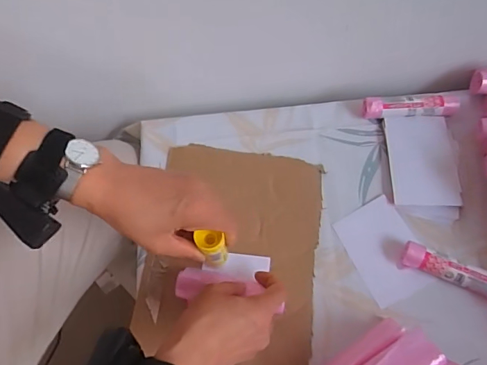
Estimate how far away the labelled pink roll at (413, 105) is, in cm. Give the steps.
Endpoints: (362, 109), (460, 103)
True size ≈ 13.2 cm
Apparent size = √((460 - 362)² + (109 - 103)²) = 98 px
Focal length ≈ 430 px
Depth = focal length · true size / apparent size = 430 · 13.2 / 98 = 57.9 cm
